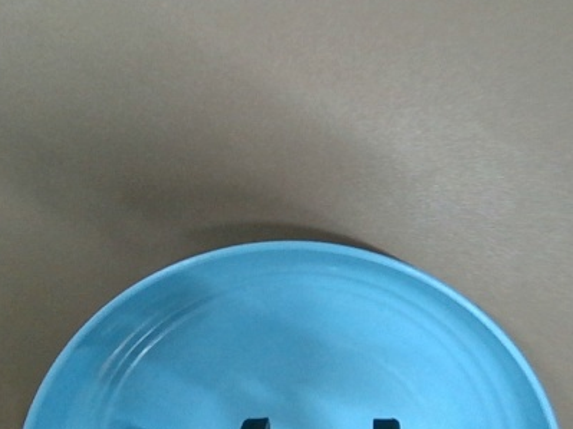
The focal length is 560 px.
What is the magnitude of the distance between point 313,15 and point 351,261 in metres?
0.089

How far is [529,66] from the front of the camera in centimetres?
19.6

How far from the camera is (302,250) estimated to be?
0.184 m

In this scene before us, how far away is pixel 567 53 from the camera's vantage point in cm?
19.4

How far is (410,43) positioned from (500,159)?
2.12 inches

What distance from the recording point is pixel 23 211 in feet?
0.712

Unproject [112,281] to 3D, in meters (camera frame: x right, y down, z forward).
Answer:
(-0.064, 0.026, 0.216)

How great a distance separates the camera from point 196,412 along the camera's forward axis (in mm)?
214

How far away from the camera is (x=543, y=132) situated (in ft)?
0.646

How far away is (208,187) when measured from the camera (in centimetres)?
21.0

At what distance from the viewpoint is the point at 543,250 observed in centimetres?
20.0

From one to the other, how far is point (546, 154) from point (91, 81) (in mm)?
168

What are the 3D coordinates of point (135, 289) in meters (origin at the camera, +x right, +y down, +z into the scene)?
(-0.049, 0.025, 0.189)

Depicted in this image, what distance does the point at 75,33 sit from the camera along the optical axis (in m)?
0.210

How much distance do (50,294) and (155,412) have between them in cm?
5.9

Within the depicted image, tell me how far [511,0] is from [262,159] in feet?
0.351

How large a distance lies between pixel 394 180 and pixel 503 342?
0.229ft

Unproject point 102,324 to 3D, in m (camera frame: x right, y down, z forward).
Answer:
(-0.061, 0.038, 0.195)
